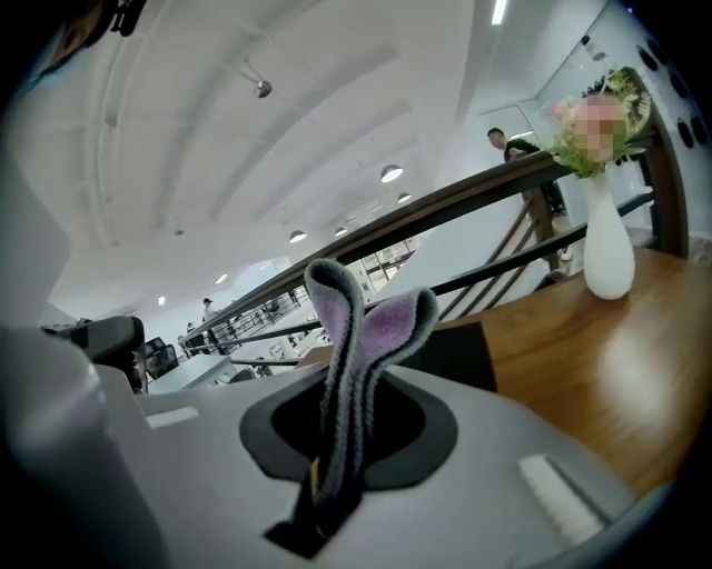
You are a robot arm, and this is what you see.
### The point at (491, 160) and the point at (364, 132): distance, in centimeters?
about 307.4 cm

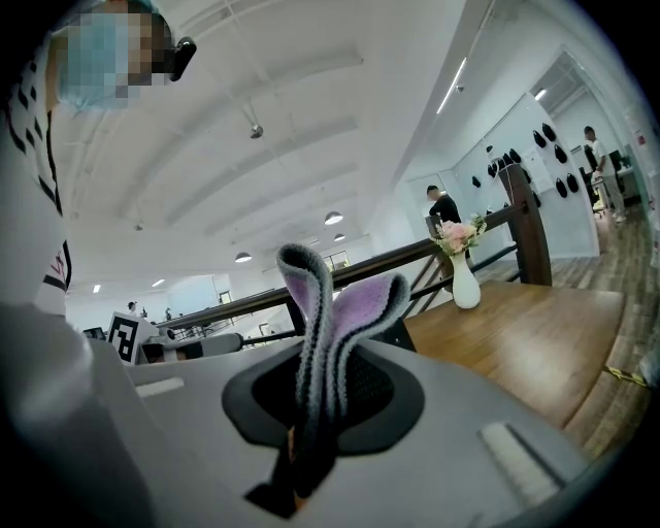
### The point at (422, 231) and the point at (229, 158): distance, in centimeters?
about 477.2 cm

